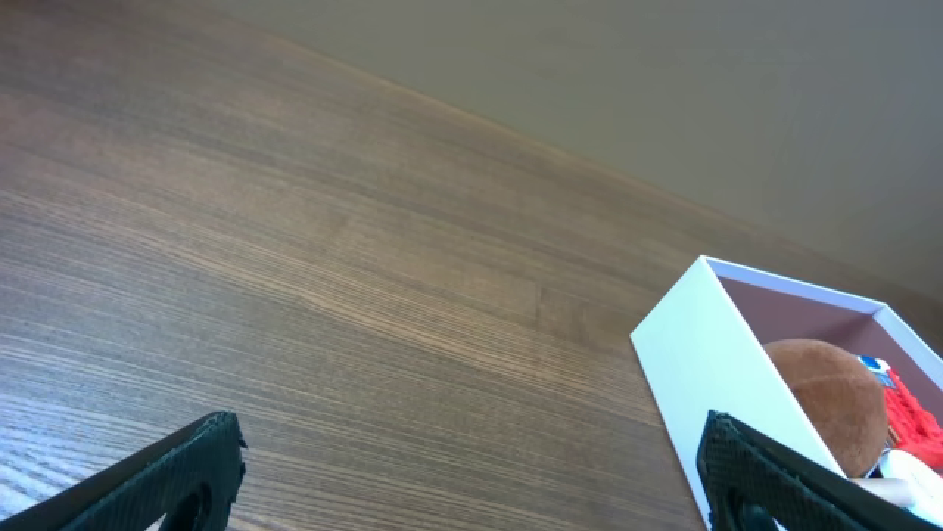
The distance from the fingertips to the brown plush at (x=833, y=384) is 305 mm.
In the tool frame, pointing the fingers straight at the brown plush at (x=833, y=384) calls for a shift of 226 mm to the right and 124 mm down.
